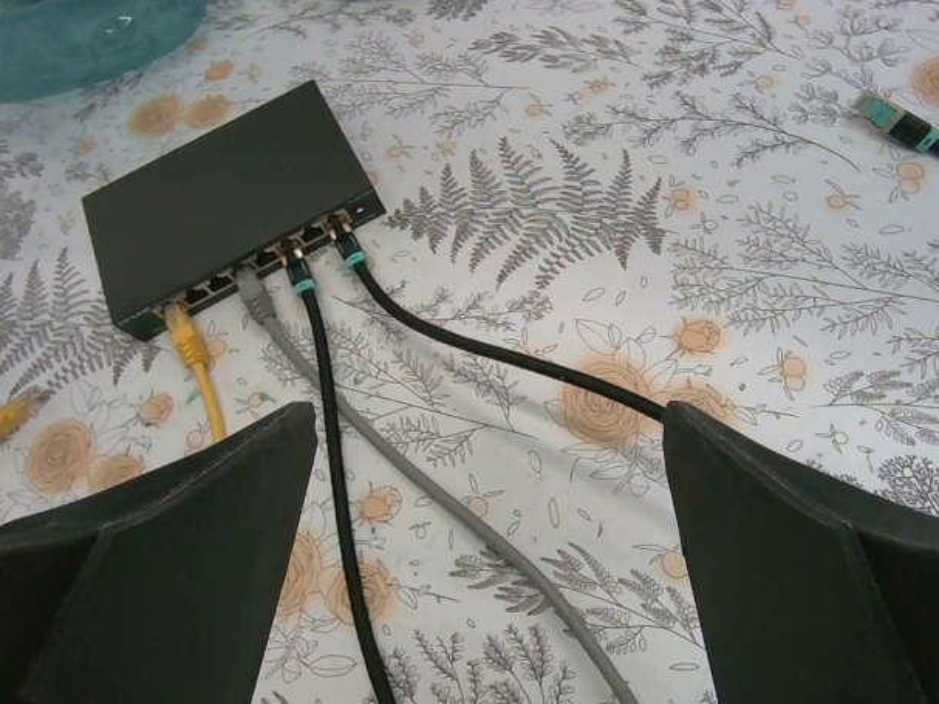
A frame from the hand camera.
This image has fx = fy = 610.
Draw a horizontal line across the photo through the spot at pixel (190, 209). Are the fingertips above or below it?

In the photo, the fingertips are below the spot at pixel (190, 209).

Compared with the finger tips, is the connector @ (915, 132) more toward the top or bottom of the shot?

The connector @ (915, 132) is closer to the top edge than the finger tips.

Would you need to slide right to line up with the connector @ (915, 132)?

yes

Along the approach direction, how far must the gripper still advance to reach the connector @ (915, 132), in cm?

About 20.1 cm, forward only.

